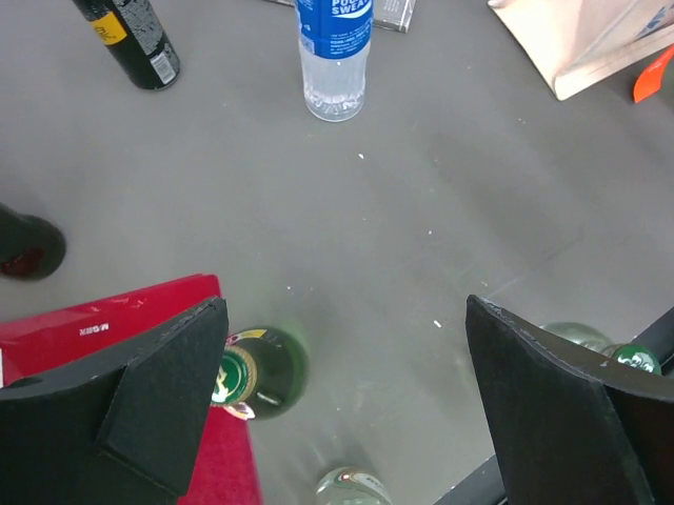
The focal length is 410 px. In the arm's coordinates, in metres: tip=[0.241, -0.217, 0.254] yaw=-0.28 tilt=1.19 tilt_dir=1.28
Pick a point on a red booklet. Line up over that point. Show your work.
Red booklet: pixel (40, 342)
Going straight down, the gripper lands at: (338, 356)
Error right in the image ≈ -0.266 m
Error up in the image ≈ 0.009 m
Image right, in the arm's axes = (cos(yaw), sin(yaw)) = (cos(-0.28), sin(-0.28)) = (0.961, -0.276)
Image up, in the arm's axes = (-sin(yaw), cos(yaw)) = (0.276, 0.961)
Move = error right × image right + error up × image up = -0.266 × (0.961, -0.276) + 0.009 × (0.276, 0.961) = (-0.253, 0.082) m
Goal = tip + move = (0.241, -0.217) + (-0.253, 0.082) = (-0.012, -0.135) m
Length of the move = √((-0.253)² + 0.082²) = 0.266 m
Lined up before moving (within 0.02 m)? 0.266 ≥ 0.02, so no
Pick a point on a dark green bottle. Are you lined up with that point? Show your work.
Dark green bottle: pixel (32, 242)
Going straight down, the gripper lands at: (338, 356)
Error right in the image ≈ -0.266 m
Error up in the image ≈ 0.090 m
Image right, in the arm's axes = (cos(yaw), sin(yaw)) = (cos(-0.28), sin(-0.28)) = (0.961, -0.276)
Image up, in the arm's axes = (-sin(yaw), cos(yaw)) = (0.276, 0.961)
Move = error right × image right + error up × image up = -0.266 × (0.961, -0.276) + 0.090 × (0.276, 0.961) = (-0.231, 0.160) m
Goal = tip + move = (0.241, -0.217) + (-0.231, 0.160) = (0.010, -0.057) m
Length of the move = √((-0.231)² + 0.160²) = 0.281 m
Lined up (within 0.02 m)? 0.281 ≥ 0.02, so no
